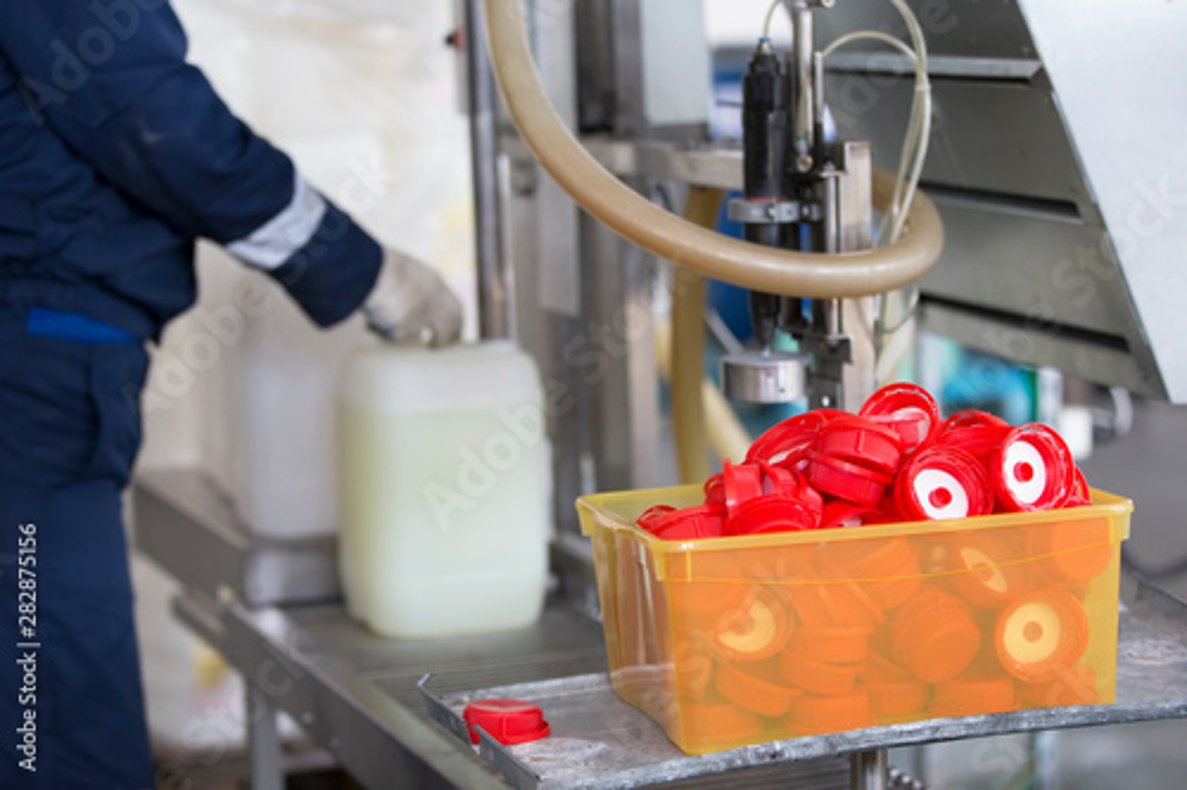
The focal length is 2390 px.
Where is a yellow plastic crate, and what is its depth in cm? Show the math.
Pixel: (853, 620)
Opposite edges: (606, 629), (1114, 610)
Size in the image = √((1114 - 606)² + (629 - 610)²) = 508 px
Real size ≈ 33.7 cm
Distance from the camera = focal length · real size / size in the image = 2390 · 33.7 / 508 = 158.5 cm
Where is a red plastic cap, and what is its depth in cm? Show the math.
Pixel: (772, 515)
Opposite edges: (727, 523), (817, 513)
Size in the image = √((817 - 727)² + (523 - 513)²) = 91 px
Real size ≈ 6.0 cm
Distance from the camera = focal length · real size / size in the image = 2390 · 6.0 / 91 = 157.6 cm
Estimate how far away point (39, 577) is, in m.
2.263
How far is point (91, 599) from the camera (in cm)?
230.3
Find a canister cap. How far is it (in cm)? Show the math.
Pixel: (791, 437)
Opposite edges: (748, 461), (841, 411)
Size in the image = √((841 - 748)² + (461 - 411)²) = 106 px
Real size ≈ 7.4 cm
Distance from the camera = focal length · real size / size in the image = 2390 · 7.4 / 106 = 166.8 cm
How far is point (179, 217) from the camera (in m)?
2.288
